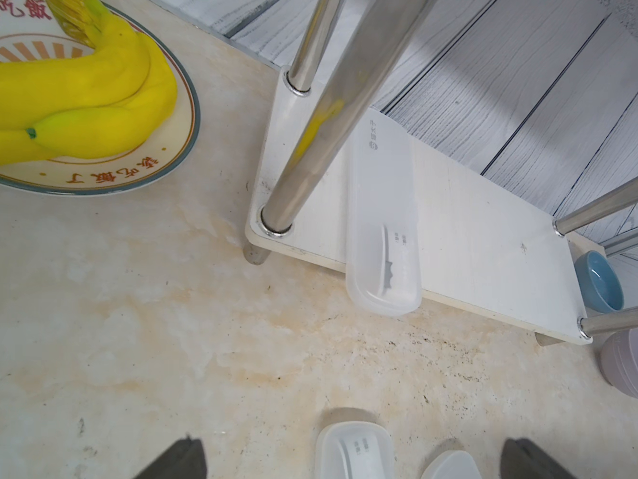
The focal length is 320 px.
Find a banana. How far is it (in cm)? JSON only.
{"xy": [91, 132], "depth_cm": 22.5}
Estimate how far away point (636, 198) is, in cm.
44.0
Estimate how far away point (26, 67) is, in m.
0.201
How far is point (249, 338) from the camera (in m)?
0.287
